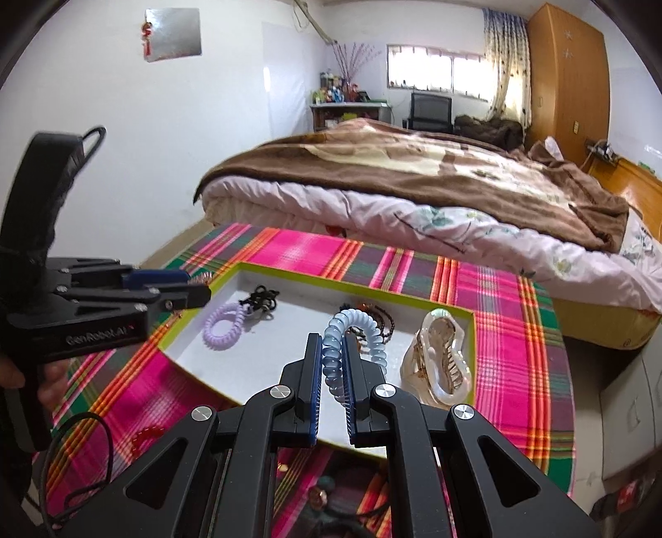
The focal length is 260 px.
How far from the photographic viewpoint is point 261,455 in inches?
2.01

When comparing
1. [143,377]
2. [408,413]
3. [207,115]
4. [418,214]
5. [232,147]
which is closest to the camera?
[408,413]

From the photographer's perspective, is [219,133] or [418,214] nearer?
[418,214]

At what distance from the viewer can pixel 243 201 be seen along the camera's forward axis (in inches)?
29.42

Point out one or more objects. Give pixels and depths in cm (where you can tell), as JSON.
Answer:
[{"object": "lilac spiral tie", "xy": [221, 327]}, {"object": "black elastic", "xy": [261, 300], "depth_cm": 26.7}, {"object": "pale blue spiral hair tie", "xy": [333, 343]}]

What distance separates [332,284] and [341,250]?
0.367 feet

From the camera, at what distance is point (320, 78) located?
2136mm

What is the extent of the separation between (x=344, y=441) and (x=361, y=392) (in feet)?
0.41

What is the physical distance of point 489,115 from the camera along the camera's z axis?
1.72 meters

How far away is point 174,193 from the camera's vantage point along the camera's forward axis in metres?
1.24

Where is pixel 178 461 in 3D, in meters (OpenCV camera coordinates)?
(-0.042, 0.052, 0.048)

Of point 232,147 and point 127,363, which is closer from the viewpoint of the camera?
point 127,363

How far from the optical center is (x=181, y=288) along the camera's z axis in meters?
0.15

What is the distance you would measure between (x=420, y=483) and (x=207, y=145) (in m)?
1.76

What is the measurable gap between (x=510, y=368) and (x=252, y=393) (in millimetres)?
253

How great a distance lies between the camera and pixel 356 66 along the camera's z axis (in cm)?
205.2

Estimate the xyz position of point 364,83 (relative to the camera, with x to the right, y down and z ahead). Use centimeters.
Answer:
(38.3, -211.0, 215.7)

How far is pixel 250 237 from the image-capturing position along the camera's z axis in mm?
416
